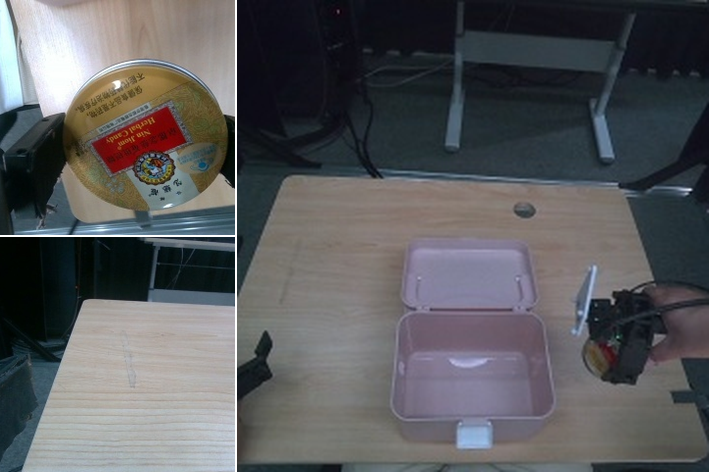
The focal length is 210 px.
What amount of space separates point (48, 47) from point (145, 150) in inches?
7.45

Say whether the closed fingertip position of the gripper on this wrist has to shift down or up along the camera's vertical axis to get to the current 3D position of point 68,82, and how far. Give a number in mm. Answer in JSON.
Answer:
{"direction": "up", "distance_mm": 46}

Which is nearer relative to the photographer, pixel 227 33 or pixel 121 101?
pixel 121 101

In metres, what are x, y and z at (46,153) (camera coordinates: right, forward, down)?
(-0.025, 0.075, 0.013)

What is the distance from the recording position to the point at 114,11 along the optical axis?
21.5 cm

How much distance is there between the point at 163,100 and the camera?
7.7 cm

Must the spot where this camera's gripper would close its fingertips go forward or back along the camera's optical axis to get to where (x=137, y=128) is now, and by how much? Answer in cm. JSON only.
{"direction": "back", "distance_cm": 3.1}

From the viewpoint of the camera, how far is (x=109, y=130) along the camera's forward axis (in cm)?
8.2

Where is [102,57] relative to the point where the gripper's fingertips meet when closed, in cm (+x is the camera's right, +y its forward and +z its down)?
(-2.7, 11.9, -7.2)

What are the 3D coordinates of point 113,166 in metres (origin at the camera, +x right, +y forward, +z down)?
(-0.002, 0.087, 0.020)

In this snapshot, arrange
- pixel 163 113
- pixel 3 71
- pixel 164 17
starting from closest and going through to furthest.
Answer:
pixel 163 113 < pixel 164 17 < pixel 3 71

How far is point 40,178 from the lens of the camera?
0.233 ft

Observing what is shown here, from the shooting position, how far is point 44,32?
22.3 centimetres

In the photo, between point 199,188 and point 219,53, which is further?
point 219,53

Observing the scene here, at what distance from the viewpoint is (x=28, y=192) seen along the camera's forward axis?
68 mm

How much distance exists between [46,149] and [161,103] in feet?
0.14

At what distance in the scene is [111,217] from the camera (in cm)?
31.2

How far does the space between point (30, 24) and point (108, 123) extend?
0.625ft

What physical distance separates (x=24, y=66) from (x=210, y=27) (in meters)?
0.22

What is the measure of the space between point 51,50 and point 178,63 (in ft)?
0.46

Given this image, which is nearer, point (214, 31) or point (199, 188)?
point (199, 188)

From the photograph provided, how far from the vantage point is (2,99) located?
304mm

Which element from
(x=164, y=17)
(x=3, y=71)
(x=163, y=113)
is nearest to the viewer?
(x=163, y=113)

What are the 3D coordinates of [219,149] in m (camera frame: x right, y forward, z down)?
(0.040, 0.082, 0.012)

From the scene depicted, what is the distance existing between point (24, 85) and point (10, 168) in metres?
0.25

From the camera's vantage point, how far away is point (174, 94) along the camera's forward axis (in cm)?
7.6

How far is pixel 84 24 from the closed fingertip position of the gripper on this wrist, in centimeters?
15.5
